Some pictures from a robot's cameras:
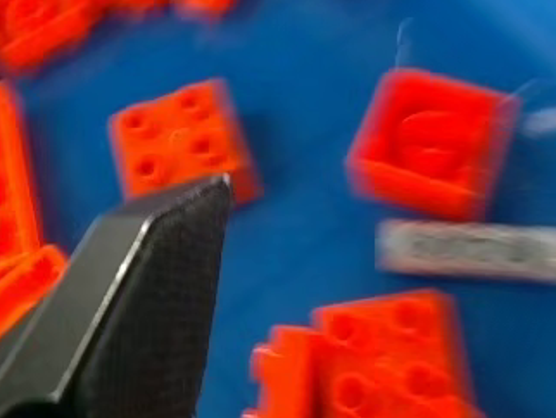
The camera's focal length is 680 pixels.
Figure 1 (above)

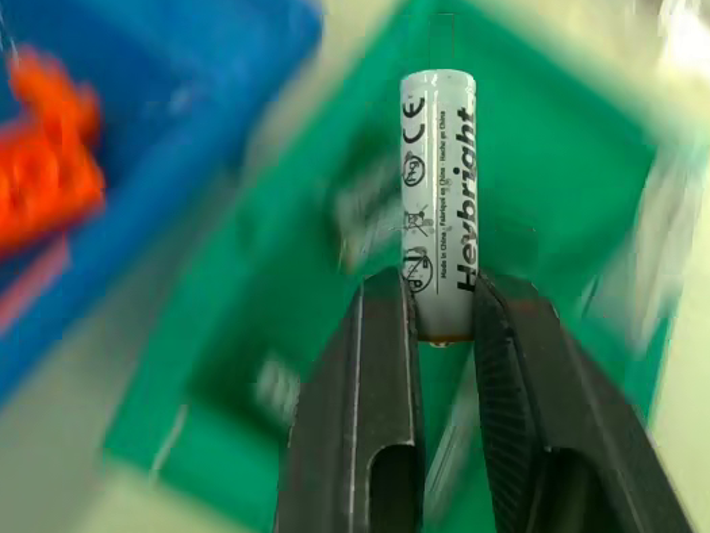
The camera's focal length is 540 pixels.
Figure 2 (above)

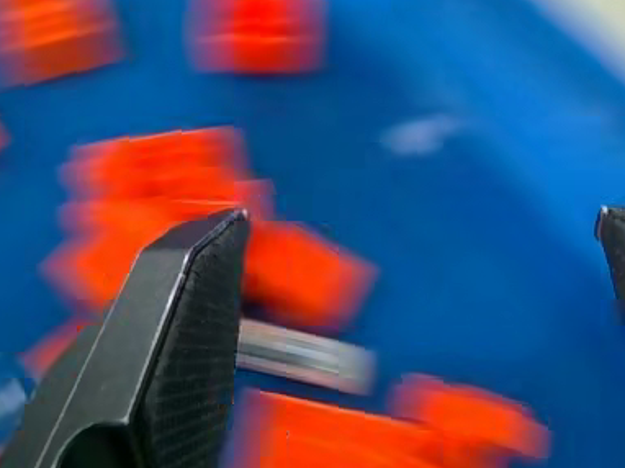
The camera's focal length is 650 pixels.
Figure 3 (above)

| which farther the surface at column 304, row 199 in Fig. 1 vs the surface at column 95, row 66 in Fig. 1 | the surface at column 95, row 66 in Fig. 1 |
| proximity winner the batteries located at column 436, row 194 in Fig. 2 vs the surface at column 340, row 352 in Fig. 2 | the surface at column 340, row 352 in Fig. 2 |
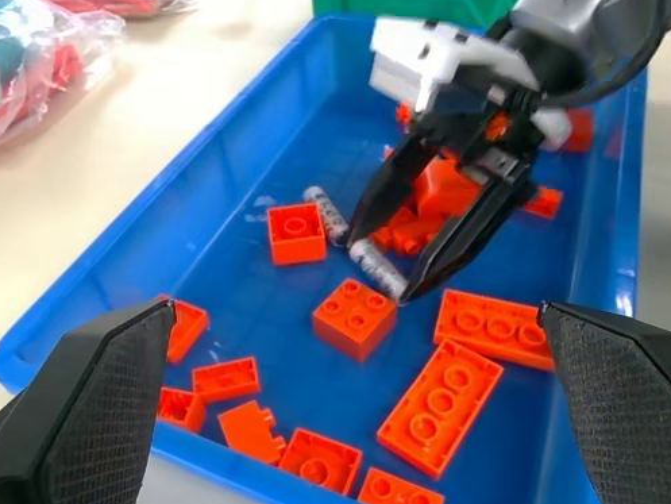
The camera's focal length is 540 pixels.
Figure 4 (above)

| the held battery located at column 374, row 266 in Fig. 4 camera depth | 28.0 centimetres |
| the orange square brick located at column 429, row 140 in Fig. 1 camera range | 17.6 centimetres |
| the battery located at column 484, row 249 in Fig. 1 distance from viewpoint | 16.1 centimetres |
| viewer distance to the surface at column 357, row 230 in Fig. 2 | 19.4 centimetres |
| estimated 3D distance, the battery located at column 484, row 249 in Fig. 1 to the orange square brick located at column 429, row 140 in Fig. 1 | 3.3 centimetres |
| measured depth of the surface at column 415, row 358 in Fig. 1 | 14.7 centimetres |
